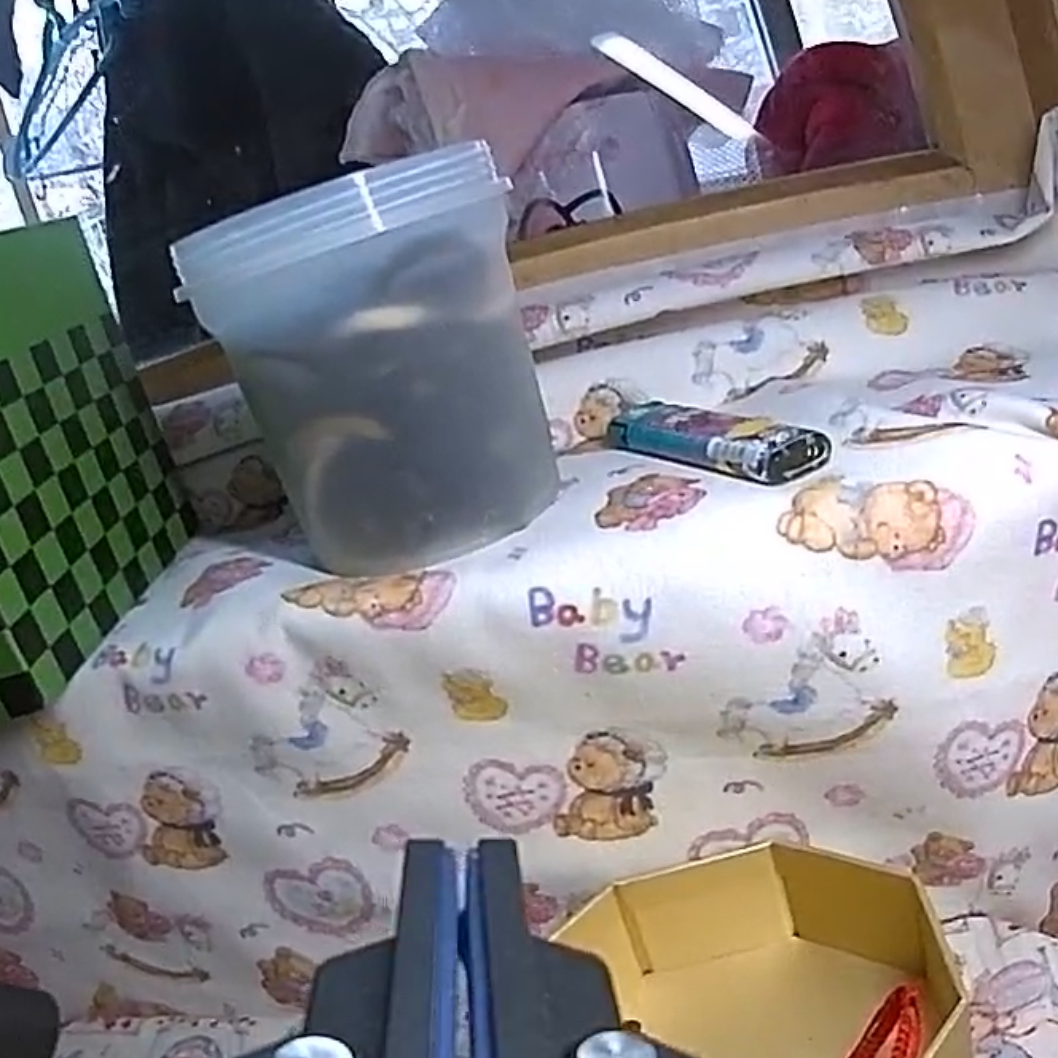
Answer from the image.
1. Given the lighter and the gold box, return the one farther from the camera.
The gold box.
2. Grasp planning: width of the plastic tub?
0.076m.
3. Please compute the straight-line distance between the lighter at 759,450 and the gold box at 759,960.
0.152m.
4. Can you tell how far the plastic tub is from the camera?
0.234m.
